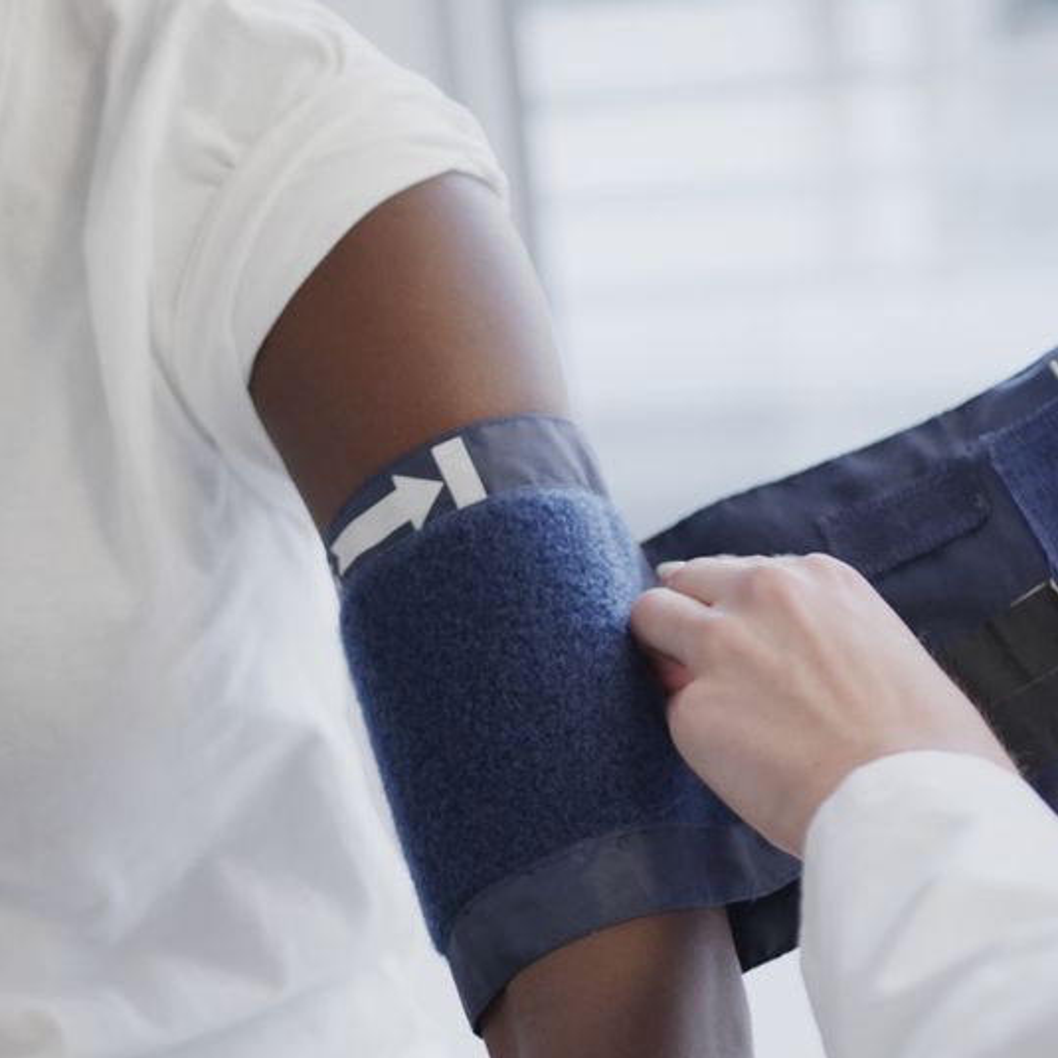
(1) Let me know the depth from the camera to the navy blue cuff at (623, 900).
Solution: 951 millimeters
